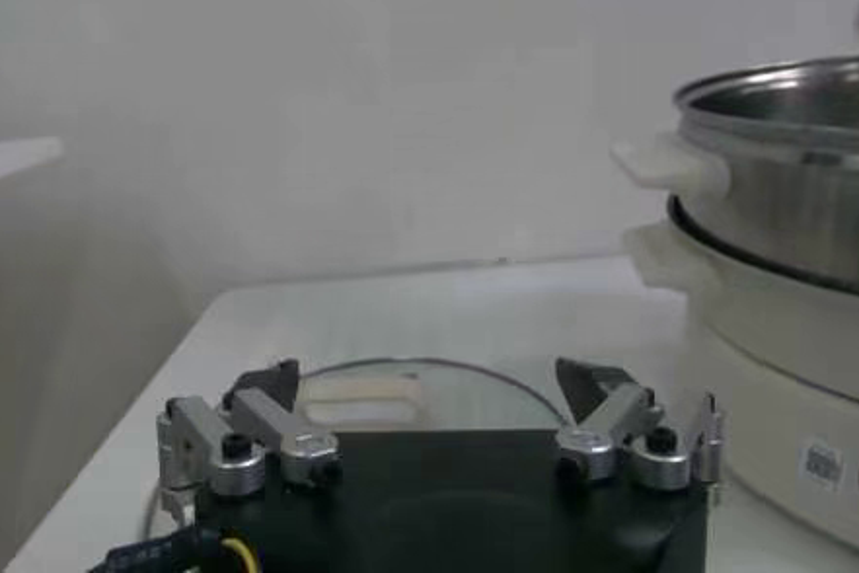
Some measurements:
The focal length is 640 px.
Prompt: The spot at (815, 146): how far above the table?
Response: 211 millimetres.

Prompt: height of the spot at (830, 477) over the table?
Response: 50 millimetres.

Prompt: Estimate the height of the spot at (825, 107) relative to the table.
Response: 188 millimetres.

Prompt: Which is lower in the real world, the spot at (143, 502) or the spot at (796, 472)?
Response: The spot at (143, 502).

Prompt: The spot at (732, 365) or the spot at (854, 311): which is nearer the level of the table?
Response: The spot at (732, 365).

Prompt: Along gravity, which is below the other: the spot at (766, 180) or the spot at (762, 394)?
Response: The spot at (762, 394).

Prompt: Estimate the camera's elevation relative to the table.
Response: 286 millimetres.

